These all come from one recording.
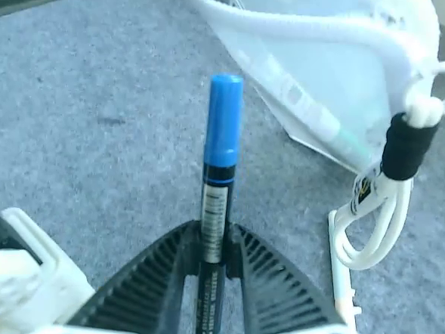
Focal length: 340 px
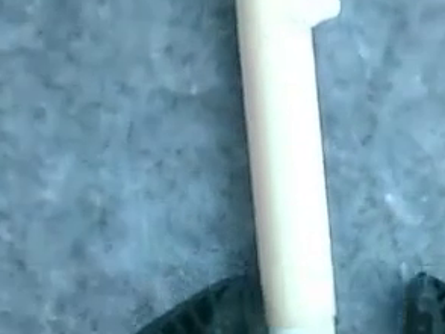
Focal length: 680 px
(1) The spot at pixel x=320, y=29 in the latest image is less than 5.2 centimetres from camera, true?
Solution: no
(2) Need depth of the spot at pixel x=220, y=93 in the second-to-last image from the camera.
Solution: 10.1 centimetres.
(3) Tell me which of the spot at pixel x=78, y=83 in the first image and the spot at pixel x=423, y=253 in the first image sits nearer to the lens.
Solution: Should be the spot at pixel x=423, y=253 in the first image.
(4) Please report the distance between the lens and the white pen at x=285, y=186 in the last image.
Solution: Approximately 11.2 centimetres.
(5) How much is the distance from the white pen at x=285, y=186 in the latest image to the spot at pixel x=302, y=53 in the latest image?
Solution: The distance is about 2.2 centimetres.
